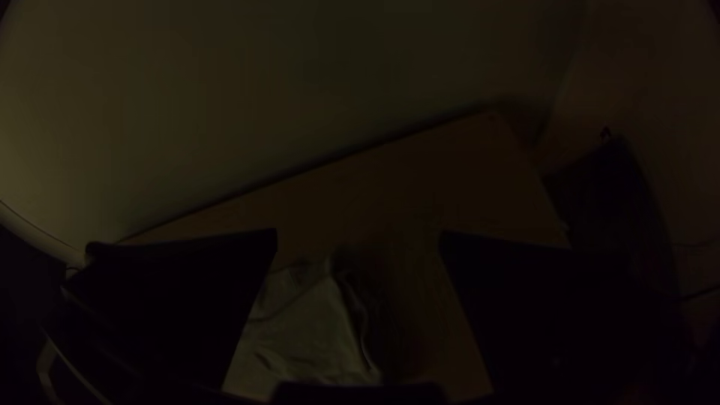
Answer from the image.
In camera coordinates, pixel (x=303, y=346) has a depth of twelve inches.
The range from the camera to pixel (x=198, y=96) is twelve inches.
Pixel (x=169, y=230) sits nineteen inches from the camera.
